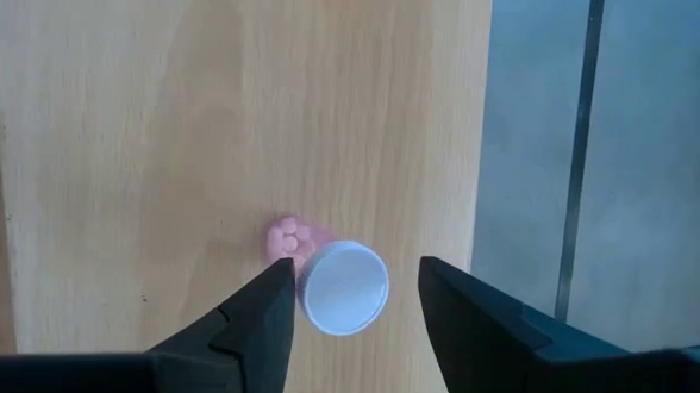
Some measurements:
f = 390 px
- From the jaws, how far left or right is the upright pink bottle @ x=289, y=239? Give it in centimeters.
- Left by 2.6 cm
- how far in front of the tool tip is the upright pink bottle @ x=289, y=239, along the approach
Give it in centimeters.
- 5.1 cm
